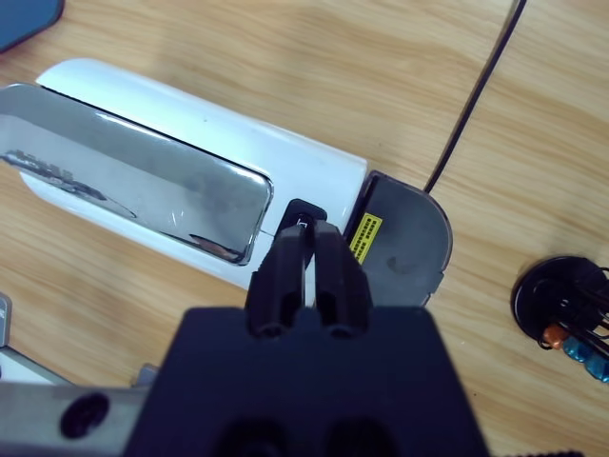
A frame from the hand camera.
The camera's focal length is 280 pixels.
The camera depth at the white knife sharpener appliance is fourteen centimetres.
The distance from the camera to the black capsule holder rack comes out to thirty-two centimetres.
